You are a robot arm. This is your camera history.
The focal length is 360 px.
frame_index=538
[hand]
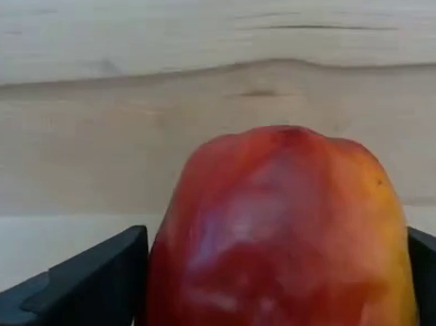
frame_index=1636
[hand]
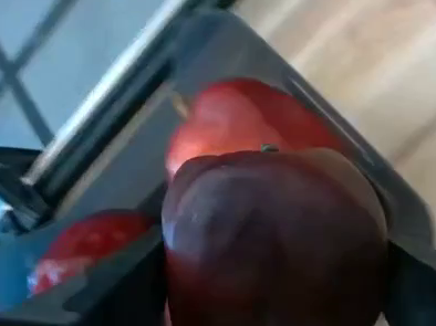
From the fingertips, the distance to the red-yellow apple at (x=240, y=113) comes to 0.066 metres.
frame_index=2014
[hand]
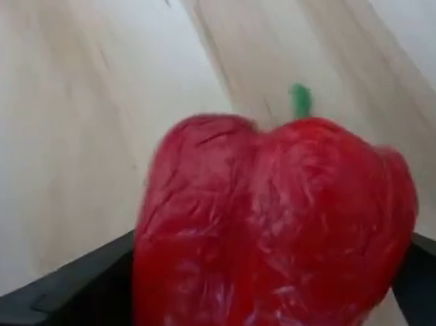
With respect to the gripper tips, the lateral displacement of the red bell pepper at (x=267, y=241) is 0.004 metres left.
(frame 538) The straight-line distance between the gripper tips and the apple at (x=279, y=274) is 0.033 metres.
